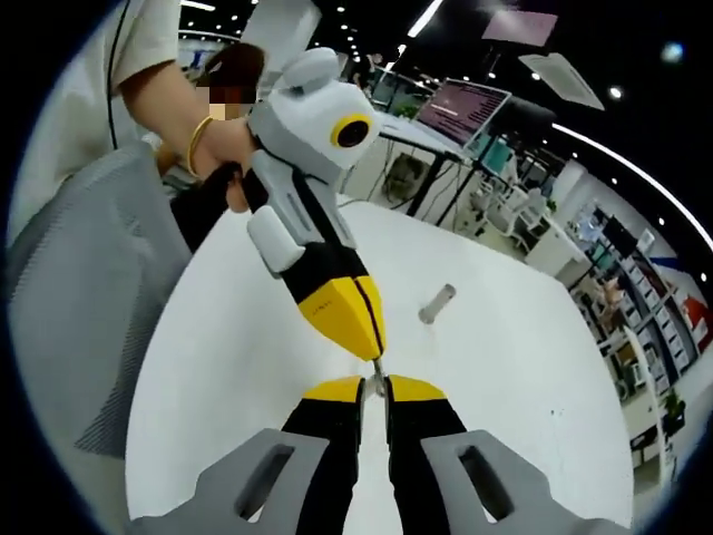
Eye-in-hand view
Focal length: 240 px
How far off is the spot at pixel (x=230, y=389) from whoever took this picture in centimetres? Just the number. 17.2
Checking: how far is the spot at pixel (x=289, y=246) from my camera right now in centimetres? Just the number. 10.3
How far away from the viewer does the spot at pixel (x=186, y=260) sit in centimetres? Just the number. 24.5
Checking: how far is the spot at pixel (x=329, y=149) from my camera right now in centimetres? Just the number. 13.4
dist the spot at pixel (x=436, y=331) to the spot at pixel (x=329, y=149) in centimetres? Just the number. 27.8
